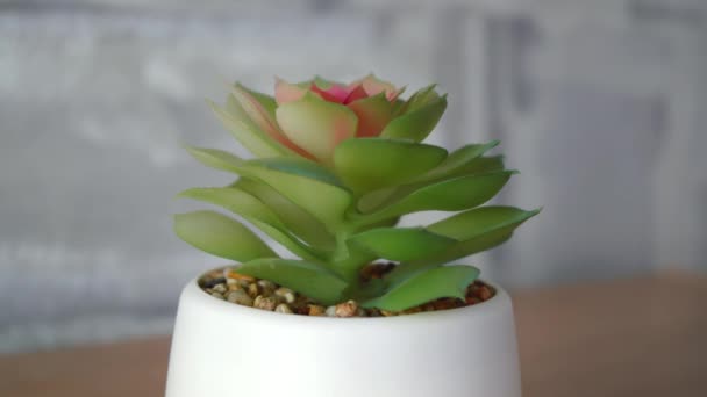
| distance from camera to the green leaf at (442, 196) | 258 mm |
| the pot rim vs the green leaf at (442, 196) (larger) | the pot rim |
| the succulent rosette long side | 81 mm |
